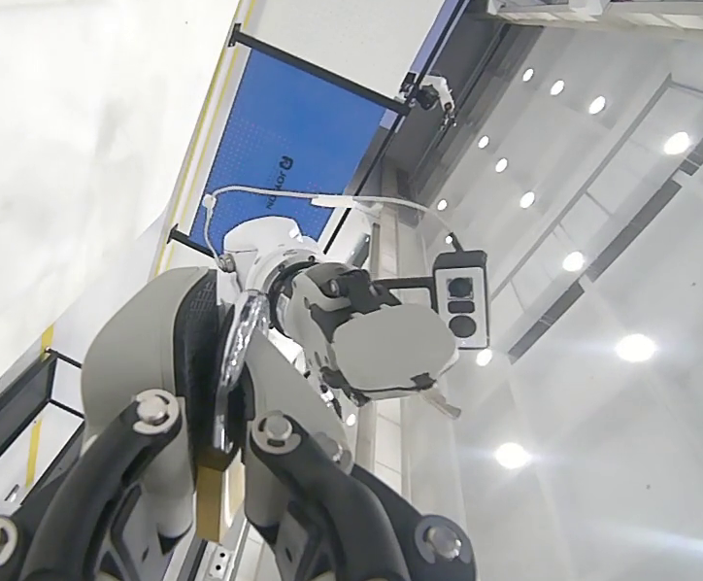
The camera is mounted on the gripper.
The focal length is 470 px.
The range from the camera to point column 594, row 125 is 615.7 cm.
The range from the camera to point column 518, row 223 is 673.2 cm.
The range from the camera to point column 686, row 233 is 481.1 cm.
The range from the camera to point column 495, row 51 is 738.4 cm.
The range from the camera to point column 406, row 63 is 281.2 cm.
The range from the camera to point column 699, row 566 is 382.9 cm.
